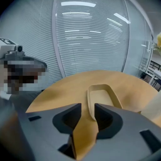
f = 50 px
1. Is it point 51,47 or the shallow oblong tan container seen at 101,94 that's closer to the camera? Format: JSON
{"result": "shallow oblong tan container seen at 101,94"}
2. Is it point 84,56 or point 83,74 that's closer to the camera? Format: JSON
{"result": "point 83,74"}
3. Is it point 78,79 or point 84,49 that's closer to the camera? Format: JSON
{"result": "point 78,79"}
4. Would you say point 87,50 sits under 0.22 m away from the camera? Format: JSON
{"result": false}
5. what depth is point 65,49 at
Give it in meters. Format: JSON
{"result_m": 0.447}
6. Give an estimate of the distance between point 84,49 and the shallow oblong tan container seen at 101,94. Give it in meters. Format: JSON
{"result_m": 0.495}
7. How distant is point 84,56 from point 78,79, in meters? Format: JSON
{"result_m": 0.319}
